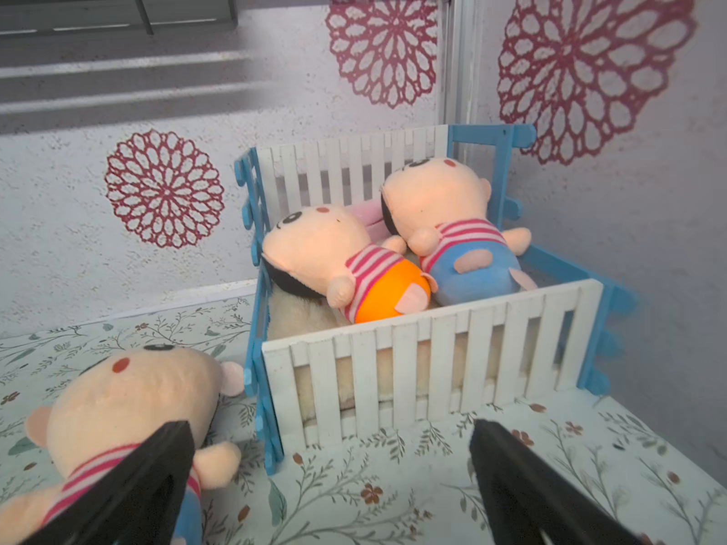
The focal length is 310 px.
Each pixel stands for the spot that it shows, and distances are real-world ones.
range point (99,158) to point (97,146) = 1.5 cm
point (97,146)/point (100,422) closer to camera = point (100,422)
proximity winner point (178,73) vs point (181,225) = point (178,73)
